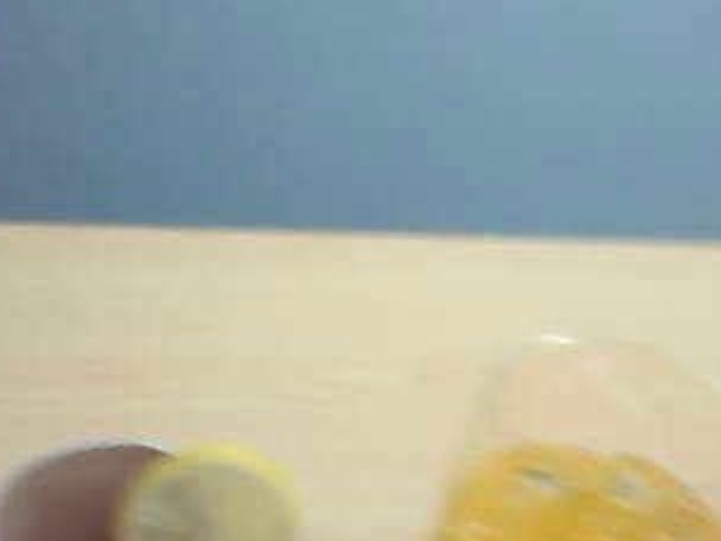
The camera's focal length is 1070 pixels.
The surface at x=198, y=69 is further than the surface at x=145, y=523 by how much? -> 1.46m
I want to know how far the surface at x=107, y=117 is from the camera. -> 1.84m
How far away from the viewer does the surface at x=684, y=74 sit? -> 1.95m
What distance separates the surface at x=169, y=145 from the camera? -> 1.88m
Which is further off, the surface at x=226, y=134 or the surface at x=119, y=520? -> the surface at x=226, y=134
